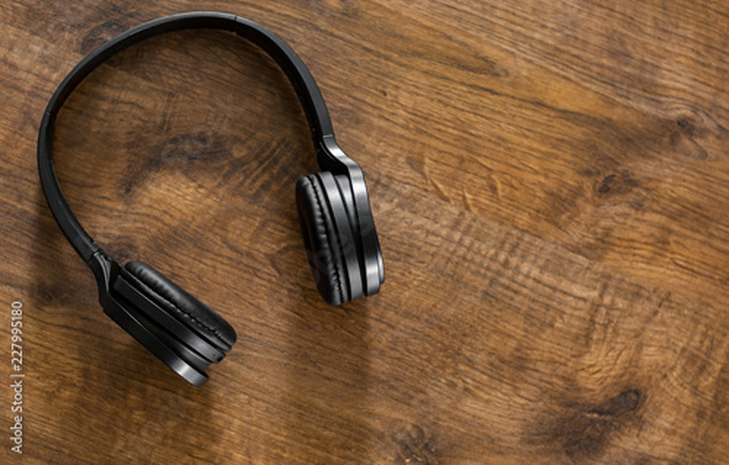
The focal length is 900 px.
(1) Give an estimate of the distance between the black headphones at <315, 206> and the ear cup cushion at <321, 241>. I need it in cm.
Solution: ~1.8 centimetres
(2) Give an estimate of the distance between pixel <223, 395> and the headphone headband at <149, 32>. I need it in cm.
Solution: ~20.7 centimetres
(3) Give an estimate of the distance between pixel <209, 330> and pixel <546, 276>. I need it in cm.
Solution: ~19.7 centimetres
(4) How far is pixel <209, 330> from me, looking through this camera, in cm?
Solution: ~44.9 centimetres
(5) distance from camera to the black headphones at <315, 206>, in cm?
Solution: ~46.1 centimetres
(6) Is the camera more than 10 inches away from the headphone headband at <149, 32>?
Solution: Yep
